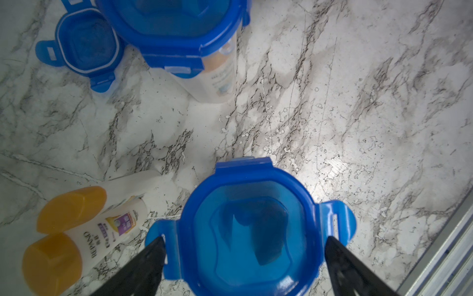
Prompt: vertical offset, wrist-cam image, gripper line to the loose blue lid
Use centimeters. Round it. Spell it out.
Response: up: eleven centimetres

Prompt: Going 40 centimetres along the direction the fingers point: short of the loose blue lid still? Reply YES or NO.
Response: NO

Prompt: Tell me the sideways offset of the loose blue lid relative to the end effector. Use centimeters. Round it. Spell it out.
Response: left: twenty centimetres

